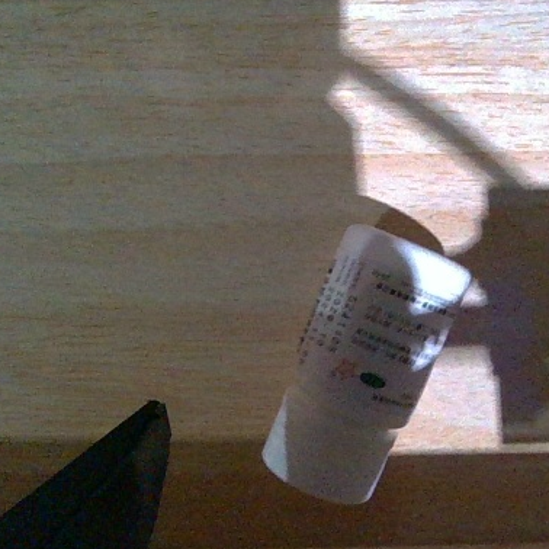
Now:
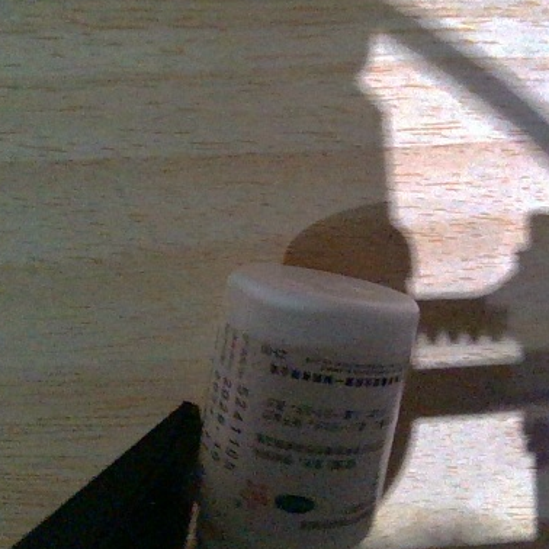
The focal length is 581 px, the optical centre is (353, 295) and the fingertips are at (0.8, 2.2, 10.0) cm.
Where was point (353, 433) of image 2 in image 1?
[419, 341]
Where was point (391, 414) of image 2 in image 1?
[442, 336]
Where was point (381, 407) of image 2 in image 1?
[439, 327]
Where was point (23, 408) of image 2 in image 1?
[162, 332]
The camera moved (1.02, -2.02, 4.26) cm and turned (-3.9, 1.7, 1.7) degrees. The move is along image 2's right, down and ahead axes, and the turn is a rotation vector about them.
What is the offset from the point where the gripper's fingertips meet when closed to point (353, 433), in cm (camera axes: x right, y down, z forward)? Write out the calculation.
In image 1: (419, 341)
Lens distortion: small
With the camera's turn undone = (419, 341) rotated by (3.9, -1.7, -1.7) degrees = (402, 300)
Shift in y = 300 - 433 = -133 px
Pixels from centre = 300 - 295 = 5 px
Depth = (focal length * move down - pixels from centre * move ahead) / shift = (581 * (-2.02) - 5 * 4.26) / (-133) = (-1173.62 - 21.3) / (-133) = -1194.92 / (-133) = 9.0 cm
Right of the camera = (x - centre x) * depth / focal length = (353 - 353) * 9.0 / 581 = 0.0 cm
Down from the camera = (y - centre y) * depth / focal length = (433 - 295) * 9.0 / 581 = 2.1 cm
From the fingertips = (right, down, depth) - fingertips = (0.0, 2.1, 9.0) - (0.8, 2.2, 10.0) = (-0.8, -0.1, -1.0) cm
If I closed now, would that point be between the fingertips? yes
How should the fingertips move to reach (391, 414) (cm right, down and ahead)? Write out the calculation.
In image 1: (442, 336)
Lens distortion: small
With the camera's turn undone = (442, 336) rotated by (3.9, -1.7, -1.7) degrees = (425, 294)
Shift in y = 294 - 414 = -120 px
Pixels from centre = 294 - 295 = -1 px
Depth = (focal length * move down - pixels from centre * move ahead) / shift = (581 * (-2.02) - (-1) * 4.26) / (-120) = (-1173.62 - (-4.26)) / (-120) = -1169.36 / (-120) = 9.7 cm
Right of the camera = (x - centre x) * depth / focal length = (391 - 353) * 9.7 / 581 = 0.6 cm
Down from the camera = (y - centre y) * depth / focal length = (414 - 295) * 9.7 / 581 = 2.0 cm
From the fingertips = (right, down, depth) - fingertips = (0.6, 2.0, 9.7) - (0.8, 2.2, 10.0) = (-0.2, -0.2, -0.3) cm
If I closed now, would that point be between the fingertips? yes
